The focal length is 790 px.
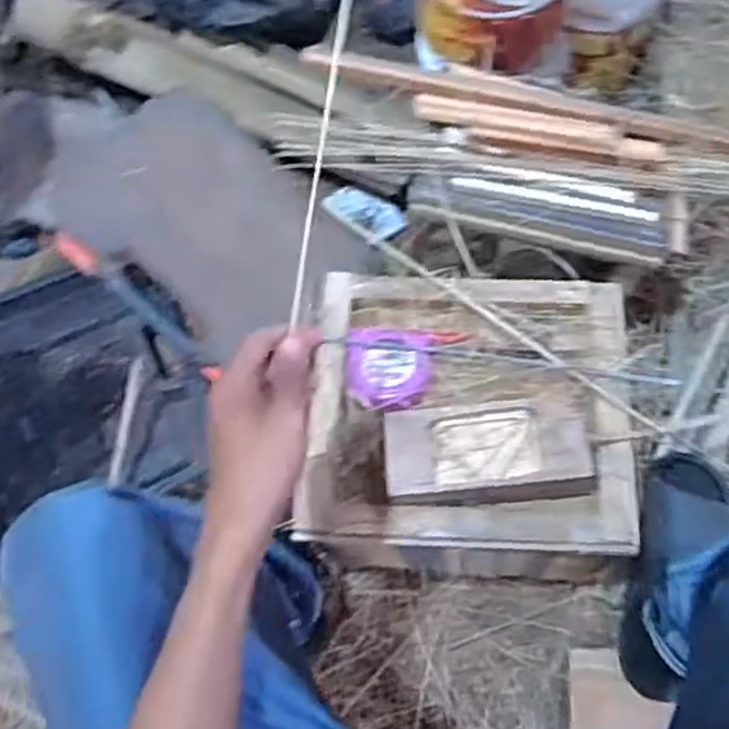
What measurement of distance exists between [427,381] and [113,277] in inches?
15.86

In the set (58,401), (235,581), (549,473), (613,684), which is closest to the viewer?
(235,581)

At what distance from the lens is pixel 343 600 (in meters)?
0.914

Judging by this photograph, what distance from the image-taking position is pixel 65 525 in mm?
485

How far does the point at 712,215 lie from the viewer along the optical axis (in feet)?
3.151

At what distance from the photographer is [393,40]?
117.6cm

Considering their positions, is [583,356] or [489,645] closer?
[583,356]

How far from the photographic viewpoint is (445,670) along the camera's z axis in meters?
0.878

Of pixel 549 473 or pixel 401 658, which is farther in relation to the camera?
pixel 401 658

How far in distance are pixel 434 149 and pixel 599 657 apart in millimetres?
567

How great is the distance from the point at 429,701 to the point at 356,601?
0.133 metres

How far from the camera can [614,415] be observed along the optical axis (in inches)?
27.01

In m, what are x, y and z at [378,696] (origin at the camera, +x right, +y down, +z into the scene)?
(0.018, 0.363, 0.884)

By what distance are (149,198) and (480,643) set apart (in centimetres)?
61.6

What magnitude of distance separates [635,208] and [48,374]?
0.699 m

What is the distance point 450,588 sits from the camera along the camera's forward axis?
2.958 feet

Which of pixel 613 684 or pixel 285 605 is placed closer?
pixel 285 605

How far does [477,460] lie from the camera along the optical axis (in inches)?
26.29

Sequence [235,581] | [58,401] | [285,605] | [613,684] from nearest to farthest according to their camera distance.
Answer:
[235,581], [285,605], [613,684], [58,401]

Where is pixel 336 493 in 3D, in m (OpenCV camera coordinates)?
(-0.022, 0.111, 0.691)

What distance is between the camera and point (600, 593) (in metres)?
0.900

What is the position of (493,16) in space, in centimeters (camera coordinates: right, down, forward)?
(13.7, -36.7, 80.9)
